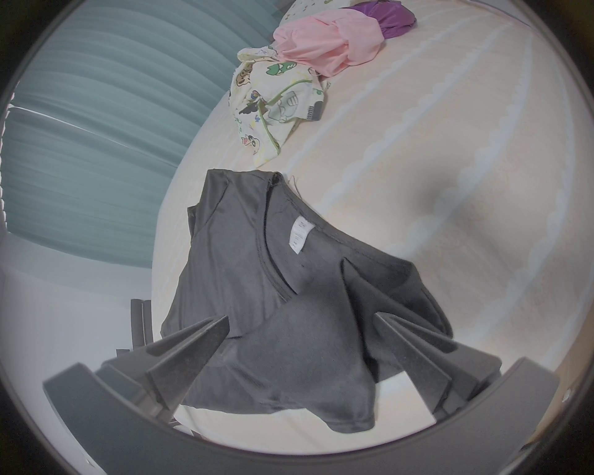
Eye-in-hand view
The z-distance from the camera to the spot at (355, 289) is 106 mm.
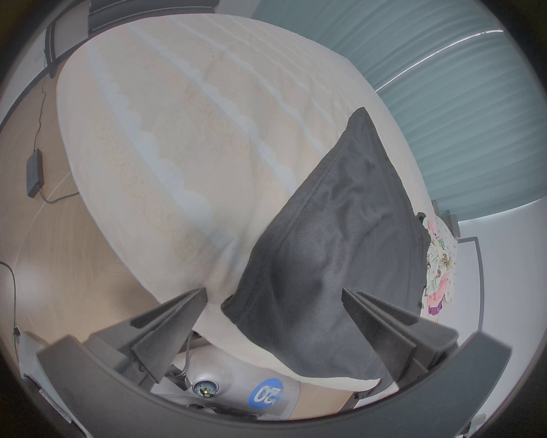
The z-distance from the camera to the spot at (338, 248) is 137 mm.
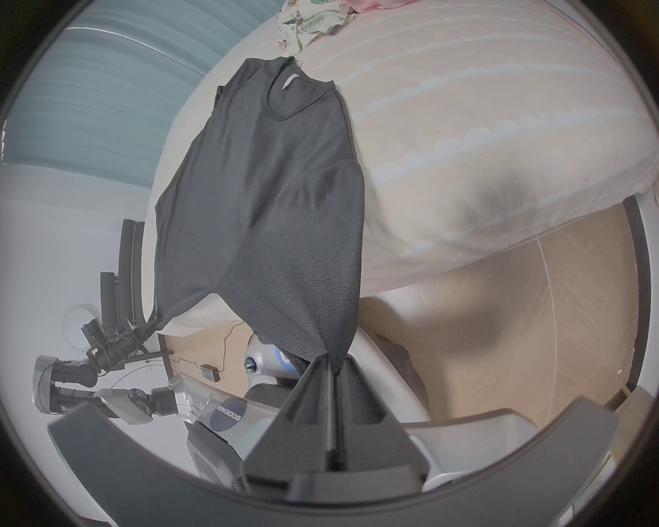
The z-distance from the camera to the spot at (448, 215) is 116 mm.
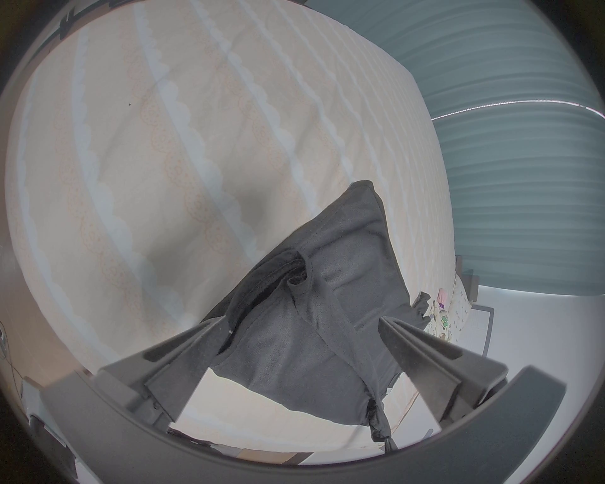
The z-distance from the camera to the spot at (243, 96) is 115 mm.
